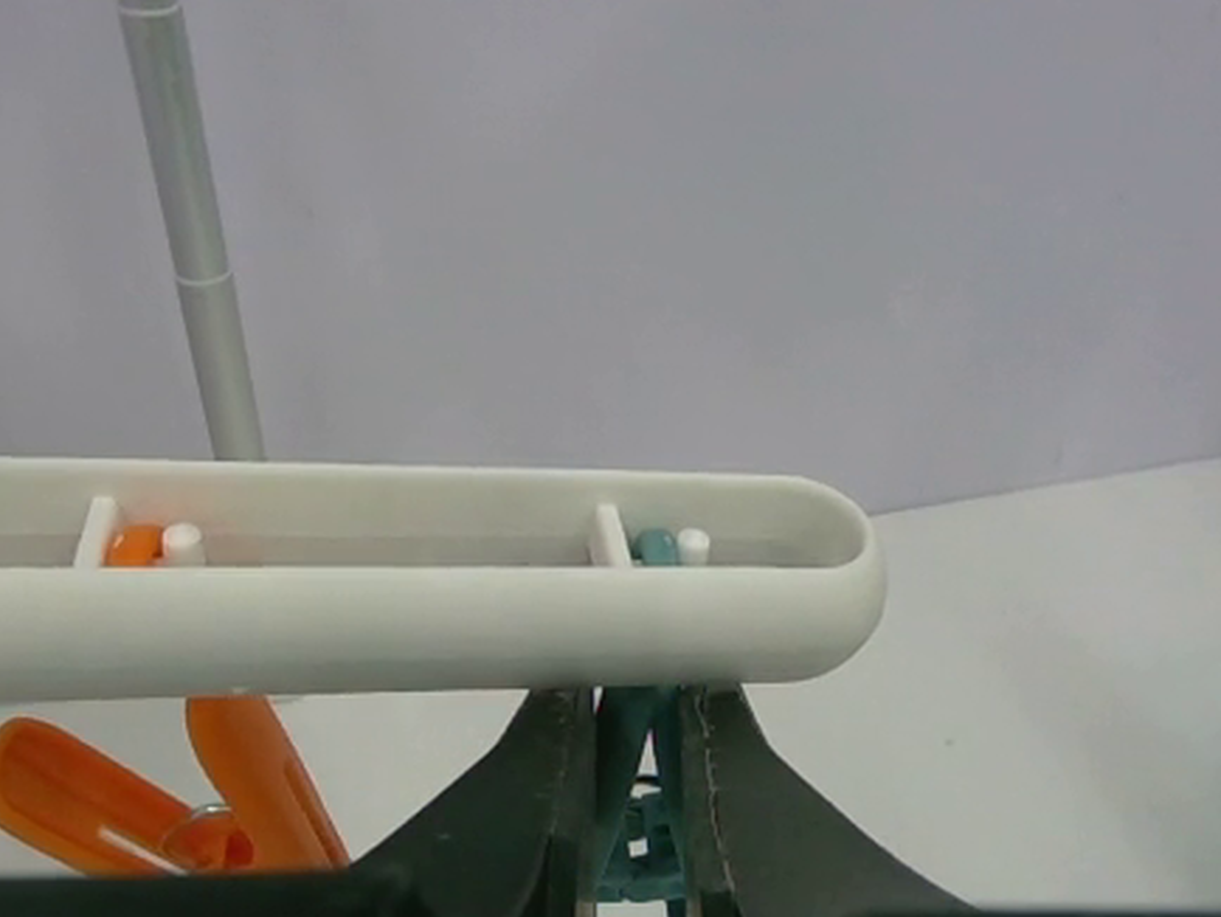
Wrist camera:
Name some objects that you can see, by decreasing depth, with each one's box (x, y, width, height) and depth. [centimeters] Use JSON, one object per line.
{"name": "orange plastic clip", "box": [186, 695, 163, 174], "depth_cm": 12.9}
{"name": "orange plastic clip", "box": [104, 523, 59, 45], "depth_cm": 10.7}

